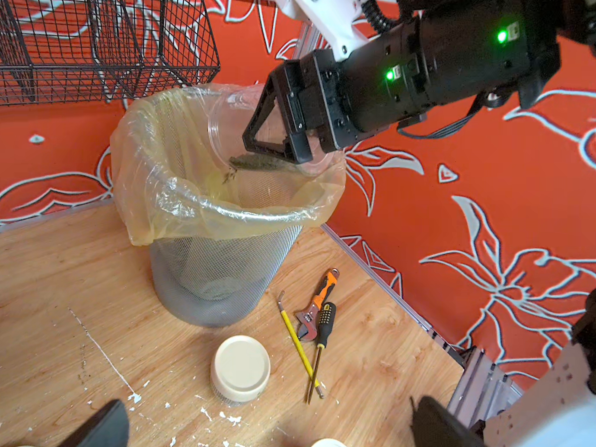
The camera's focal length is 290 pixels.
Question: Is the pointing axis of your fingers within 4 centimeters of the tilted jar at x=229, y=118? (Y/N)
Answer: N.

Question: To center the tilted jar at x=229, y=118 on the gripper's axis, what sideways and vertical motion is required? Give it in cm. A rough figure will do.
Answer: Left by 6 centimeters; up by 5 centimeters.

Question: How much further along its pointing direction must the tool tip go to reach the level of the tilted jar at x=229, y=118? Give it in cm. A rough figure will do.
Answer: 43 centimeters.

